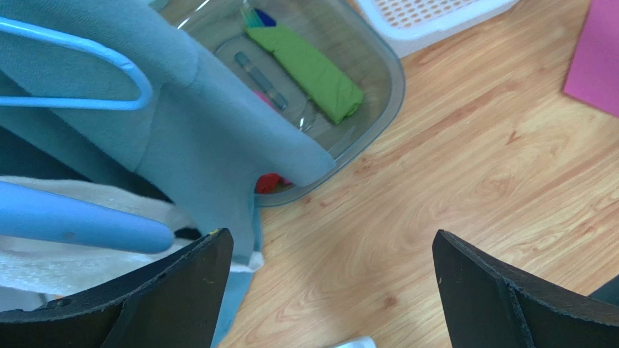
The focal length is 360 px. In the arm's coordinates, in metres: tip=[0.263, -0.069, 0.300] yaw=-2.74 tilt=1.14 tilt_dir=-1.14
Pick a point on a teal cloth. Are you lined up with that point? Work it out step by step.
Teal cloth: pixel (207, 140)
Spot straight below the gripper: (346, 276)
Gap right in the picture ≈ -0.077 m
Gap up in the picture ≈ 0.066 m
Picture right, in the arm's axes = (cos(yaw), sin(yaw)) = (cos(-2.74), sin(-2.74)) = (-0.920, -0.391)
Picture up, in the arm's axes = (-sin(yaw), cos(yaw)) = (0.391, -0.920)
Move = gap right × picture right + gap up × picture up = -0.077 × (-0.920, -0.391) + 0.066 × (0.391, -0.920) = (0.097, -0.031) m
New position = tip + move = (0.263, -0.069) + (0.097, -0.031) = (0.360, -0.100) m
Distance to move = √(0.097² + (-0.031)²) = 0.102 m
Lined up (within 0.02 m)? 0.102 ≥ 0.02, so no
